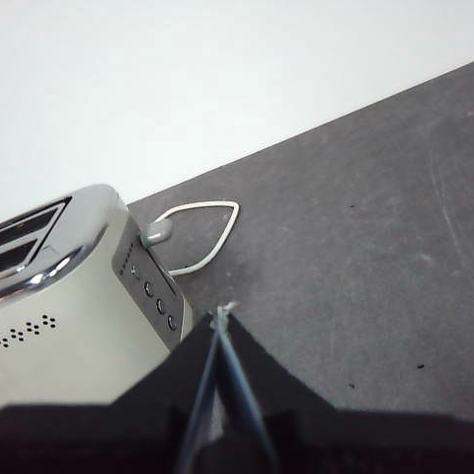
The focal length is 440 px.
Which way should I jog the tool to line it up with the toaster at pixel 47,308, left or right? Left
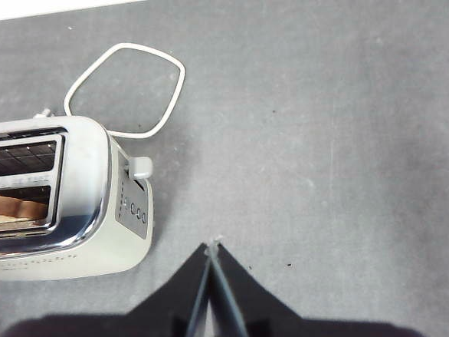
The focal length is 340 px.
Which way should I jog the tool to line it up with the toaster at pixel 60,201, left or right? Left
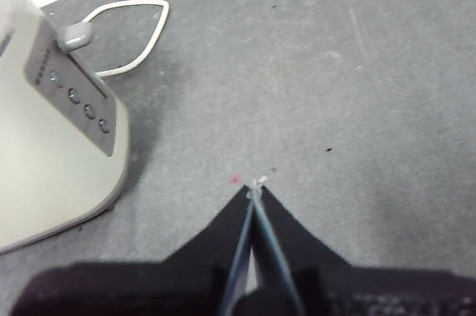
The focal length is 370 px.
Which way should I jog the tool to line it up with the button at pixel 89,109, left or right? Left
